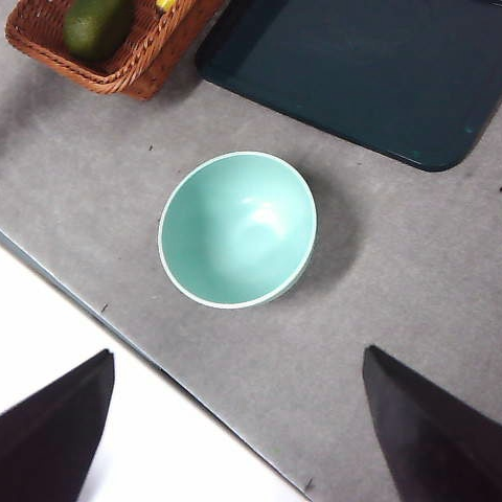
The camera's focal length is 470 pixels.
If the gripper moved sideways into the avocado, which side of the gripper, left or right, would trail behind the contact, as the camera sees it?
right

To keep clear of the avocado, which way should the gripper head, right or left, from the camera's view?
right

